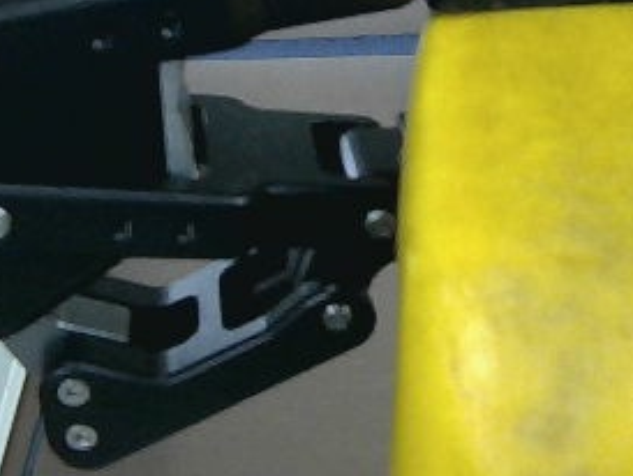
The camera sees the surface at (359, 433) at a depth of 43.1 centimetres.
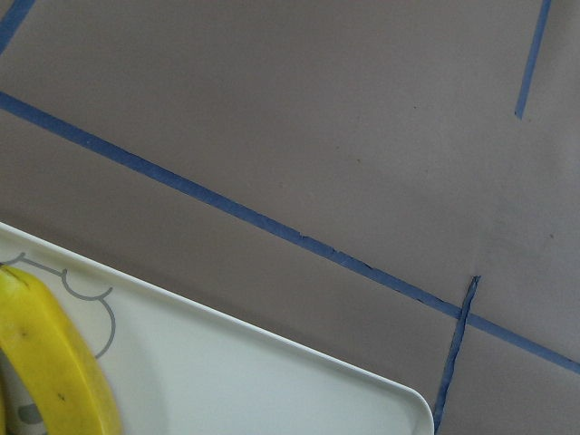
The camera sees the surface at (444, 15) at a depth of 39.5 centimetres.
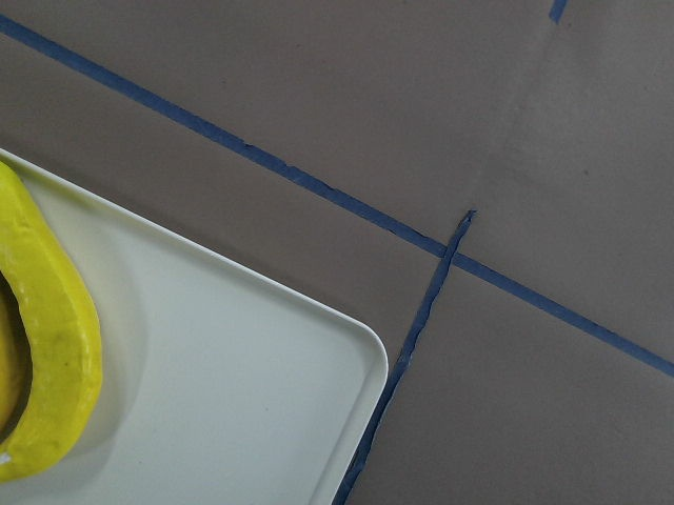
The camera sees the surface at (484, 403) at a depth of 36.5 centimetres.
